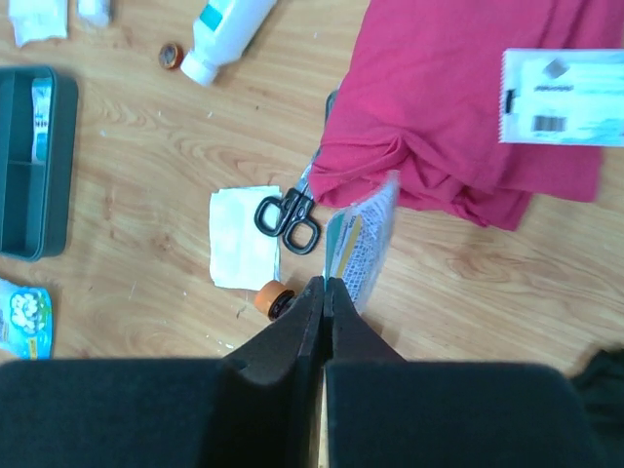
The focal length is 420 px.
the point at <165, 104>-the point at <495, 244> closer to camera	the point at <495, 244>
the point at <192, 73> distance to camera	37.3 centimeters
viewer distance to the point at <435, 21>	29.4 centimeters
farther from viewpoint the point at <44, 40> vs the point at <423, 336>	the point at <44, 40>
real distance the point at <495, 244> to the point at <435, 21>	16.6 centimeters
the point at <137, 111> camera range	45.0 centimeters
